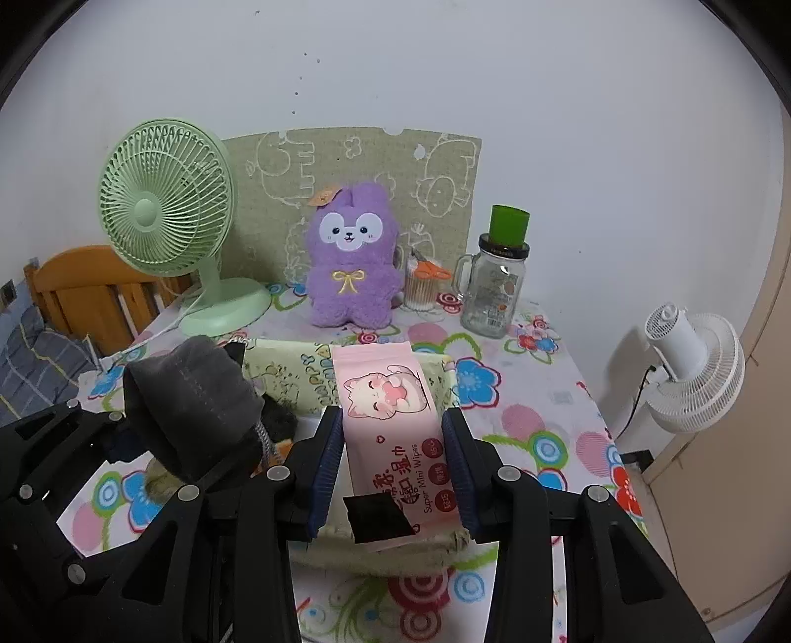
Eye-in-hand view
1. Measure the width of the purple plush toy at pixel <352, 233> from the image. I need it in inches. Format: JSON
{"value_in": 4.7}
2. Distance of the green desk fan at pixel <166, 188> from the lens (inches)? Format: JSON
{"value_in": 9.5}
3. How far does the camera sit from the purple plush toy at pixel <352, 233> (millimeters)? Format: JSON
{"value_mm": 408}
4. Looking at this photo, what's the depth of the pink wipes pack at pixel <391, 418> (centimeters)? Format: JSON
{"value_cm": 11.8}
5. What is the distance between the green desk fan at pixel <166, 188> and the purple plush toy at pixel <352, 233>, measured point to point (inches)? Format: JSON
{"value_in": 10.3}
